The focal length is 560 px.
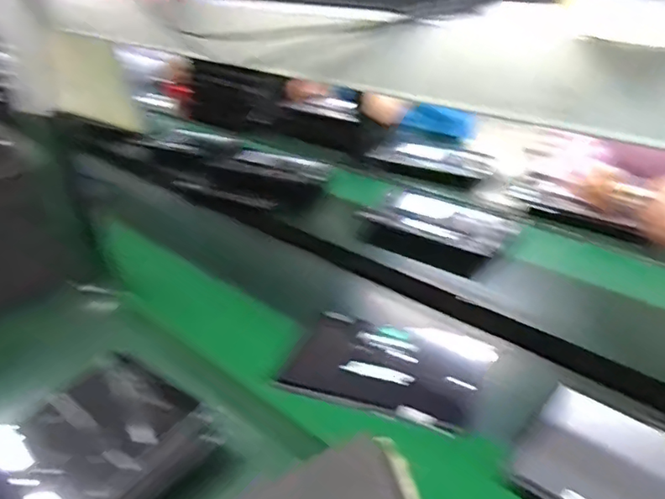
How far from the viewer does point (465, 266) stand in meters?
1.006

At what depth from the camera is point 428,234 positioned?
3.357ft

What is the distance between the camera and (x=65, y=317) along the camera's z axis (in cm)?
103.9

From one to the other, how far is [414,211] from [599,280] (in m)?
0.351

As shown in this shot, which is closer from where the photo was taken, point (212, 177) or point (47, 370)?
point (47, 370)

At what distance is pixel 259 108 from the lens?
5.674ft

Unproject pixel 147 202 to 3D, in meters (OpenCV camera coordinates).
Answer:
(-0.415, -0.104, 1.244)

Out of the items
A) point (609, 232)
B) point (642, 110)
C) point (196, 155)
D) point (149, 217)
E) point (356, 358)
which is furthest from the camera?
point (196, 155)

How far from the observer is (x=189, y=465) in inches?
22.18

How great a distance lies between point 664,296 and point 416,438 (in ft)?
1.665

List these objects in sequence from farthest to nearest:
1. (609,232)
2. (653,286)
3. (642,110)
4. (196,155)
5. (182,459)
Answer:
(196,155), (609,232), (653,286), (182,459), (642,110)

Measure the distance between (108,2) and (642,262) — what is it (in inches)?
35.00

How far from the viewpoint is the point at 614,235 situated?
1.017 metres

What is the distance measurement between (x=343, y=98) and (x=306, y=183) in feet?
1.951

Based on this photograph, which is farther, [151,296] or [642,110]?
[151,296]

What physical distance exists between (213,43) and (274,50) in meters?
0.066

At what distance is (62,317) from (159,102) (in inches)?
47.98

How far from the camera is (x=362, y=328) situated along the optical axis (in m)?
0.804

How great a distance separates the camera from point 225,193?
4.139 feet

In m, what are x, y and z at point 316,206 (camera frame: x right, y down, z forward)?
(-0.037, -0.098, 1.260)

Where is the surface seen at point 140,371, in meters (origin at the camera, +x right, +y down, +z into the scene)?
(-0.235, 0.150, 0.681)

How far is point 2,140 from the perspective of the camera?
1.053m

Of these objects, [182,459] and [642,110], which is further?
[182,459]
